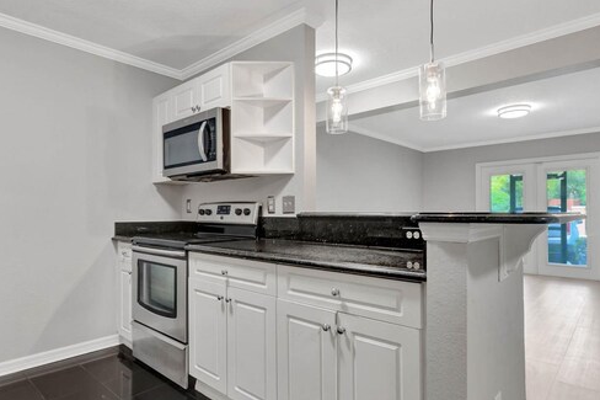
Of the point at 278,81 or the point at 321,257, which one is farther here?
the point at 278,81

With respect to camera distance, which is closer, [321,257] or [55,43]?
[321,257]

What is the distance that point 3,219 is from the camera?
94.6 inches

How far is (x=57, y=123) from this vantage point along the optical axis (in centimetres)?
269

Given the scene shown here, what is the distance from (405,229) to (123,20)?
7.72 ft

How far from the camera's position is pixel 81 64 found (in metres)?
2.84

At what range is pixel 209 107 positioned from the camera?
265 centimetres

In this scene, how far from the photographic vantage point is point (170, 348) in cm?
226

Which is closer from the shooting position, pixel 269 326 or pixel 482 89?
pixel 269 326

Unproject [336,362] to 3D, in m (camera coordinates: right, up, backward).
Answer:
(0.14, -0.66, -1.45)

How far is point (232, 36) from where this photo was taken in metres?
2.80

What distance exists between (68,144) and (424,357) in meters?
2.82

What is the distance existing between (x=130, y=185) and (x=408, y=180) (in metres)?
5.83

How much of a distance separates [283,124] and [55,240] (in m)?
1.89

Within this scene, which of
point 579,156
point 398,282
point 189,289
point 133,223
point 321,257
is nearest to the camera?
point 398,282

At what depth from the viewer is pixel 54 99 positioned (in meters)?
2.68

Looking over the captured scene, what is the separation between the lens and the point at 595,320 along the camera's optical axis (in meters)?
3.78

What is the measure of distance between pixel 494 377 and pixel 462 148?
274 inches

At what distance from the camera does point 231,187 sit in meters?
3.04

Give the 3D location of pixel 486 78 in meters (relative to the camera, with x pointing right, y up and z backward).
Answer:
(1.55, 1.02, -3.13)

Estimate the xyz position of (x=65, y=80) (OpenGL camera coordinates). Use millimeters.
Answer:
(-1784, 905, -2748)

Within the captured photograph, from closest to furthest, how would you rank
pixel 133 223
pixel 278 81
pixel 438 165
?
pixel 278 81 → pixel 133 223 → pixel 438 165

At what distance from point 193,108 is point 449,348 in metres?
2.36
